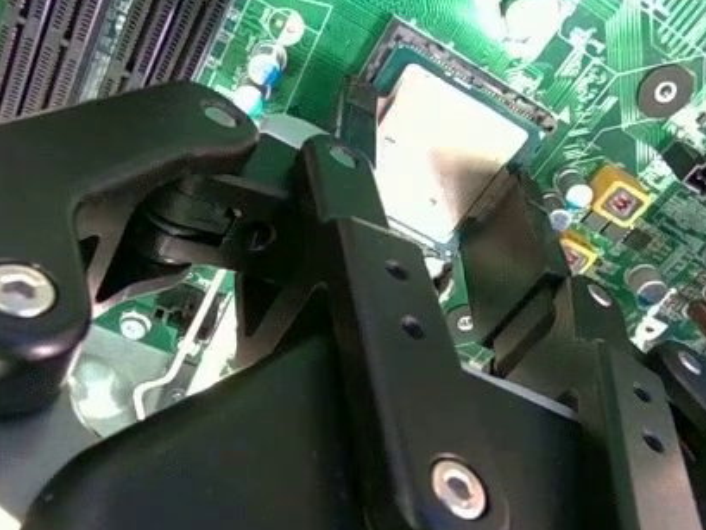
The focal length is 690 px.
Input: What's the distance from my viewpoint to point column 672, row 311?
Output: Looks like 0.181 m.
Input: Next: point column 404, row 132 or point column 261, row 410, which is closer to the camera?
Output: Point column 261, row 410, it seems.
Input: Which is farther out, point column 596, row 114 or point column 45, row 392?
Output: Point column 596, row 114, I'd say.
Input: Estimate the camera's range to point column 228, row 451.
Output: It's roughly 0.065 m from the lens.
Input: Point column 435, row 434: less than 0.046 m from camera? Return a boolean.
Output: False
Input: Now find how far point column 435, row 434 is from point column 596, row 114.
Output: The distance is about 0.104 m.
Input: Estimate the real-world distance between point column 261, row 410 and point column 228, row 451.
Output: Looks like 0.007 m.
